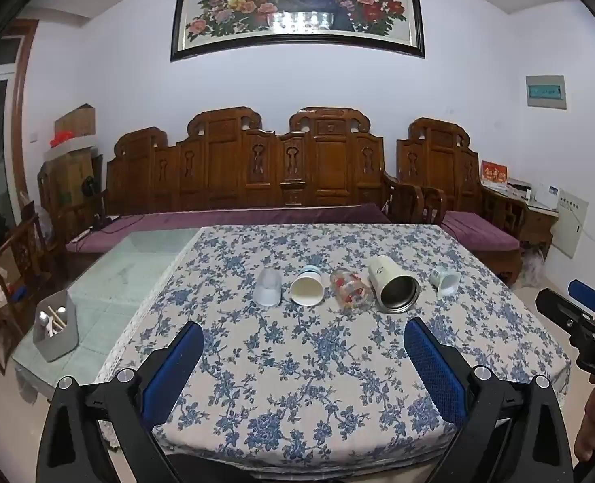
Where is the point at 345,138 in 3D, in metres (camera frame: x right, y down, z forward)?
(0.309, -0.676, 1.512)

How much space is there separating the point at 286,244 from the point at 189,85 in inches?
58.75

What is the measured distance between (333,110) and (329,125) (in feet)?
0.36

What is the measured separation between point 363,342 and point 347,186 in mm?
1293

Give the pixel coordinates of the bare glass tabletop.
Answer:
(143, 268)

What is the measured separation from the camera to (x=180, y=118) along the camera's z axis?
59.06 inches

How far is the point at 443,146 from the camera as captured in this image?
1.48 metres

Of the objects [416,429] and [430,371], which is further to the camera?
[416,429]

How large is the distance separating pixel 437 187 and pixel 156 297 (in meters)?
1.77

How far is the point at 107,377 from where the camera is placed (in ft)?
1.00

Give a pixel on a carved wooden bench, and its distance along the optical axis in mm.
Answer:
[245, 171], 1572 mm

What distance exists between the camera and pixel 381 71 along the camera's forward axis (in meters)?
1.35

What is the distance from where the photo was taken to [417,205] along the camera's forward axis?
1.02 metres

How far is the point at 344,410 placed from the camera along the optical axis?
0.963 ft

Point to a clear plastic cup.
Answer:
[267,287]

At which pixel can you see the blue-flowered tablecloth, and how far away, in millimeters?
(305, 365), 377 millimeters

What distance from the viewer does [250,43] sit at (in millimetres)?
1291

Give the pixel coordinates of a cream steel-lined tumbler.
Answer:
[394, 283]

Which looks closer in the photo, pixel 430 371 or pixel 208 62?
pixel 430 371

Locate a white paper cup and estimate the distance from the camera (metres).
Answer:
(307, 290), 0.515 metres

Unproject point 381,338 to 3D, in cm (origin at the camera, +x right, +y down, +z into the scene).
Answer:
(15.8, 18.4, 42.5)

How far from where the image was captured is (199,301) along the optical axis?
20.84 inches

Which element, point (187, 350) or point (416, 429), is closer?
point (187, 350)
